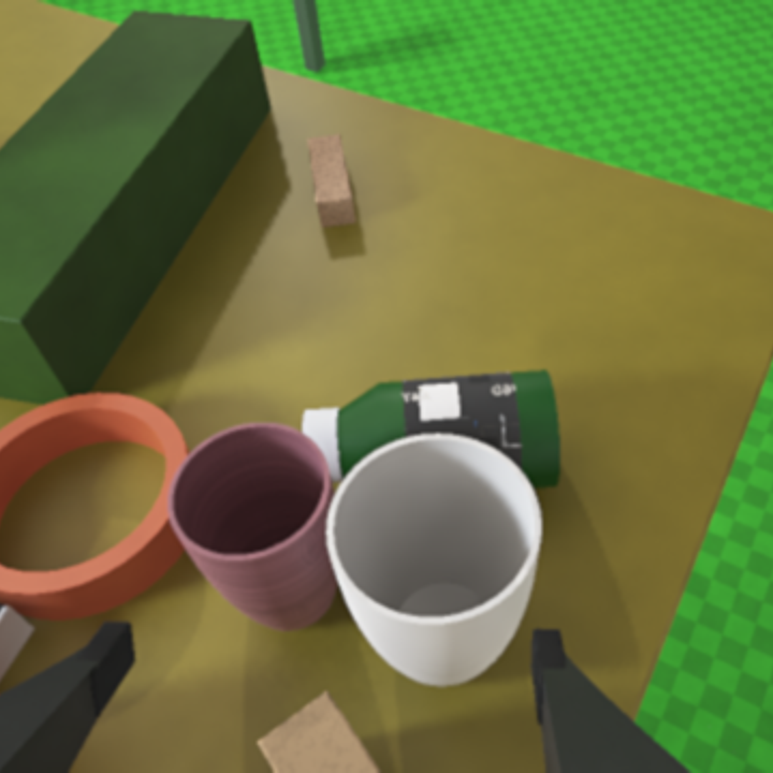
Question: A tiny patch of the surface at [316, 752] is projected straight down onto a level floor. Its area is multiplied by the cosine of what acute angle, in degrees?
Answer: 0 degrees

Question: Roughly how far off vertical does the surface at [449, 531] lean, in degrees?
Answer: 10 degrees

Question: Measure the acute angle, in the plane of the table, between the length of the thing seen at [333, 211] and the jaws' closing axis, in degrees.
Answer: 78 degrees

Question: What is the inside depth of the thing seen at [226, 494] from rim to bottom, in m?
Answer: 0.067m

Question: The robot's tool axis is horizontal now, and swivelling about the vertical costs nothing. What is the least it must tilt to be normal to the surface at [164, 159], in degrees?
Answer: 0 degrees

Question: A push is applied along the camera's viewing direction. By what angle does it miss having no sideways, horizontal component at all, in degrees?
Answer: 40 degrees

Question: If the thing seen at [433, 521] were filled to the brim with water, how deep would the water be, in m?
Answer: 0.081m

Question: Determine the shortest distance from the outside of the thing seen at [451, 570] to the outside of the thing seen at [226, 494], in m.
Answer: 0.006m

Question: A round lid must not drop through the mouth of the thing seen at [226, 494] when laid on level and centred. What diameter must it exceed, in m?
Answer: 0.048m

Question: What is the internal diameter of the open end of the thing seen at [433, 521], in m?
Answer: 0.059m

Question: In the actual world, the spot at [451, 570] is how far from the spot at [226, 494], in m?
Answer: 0.088m

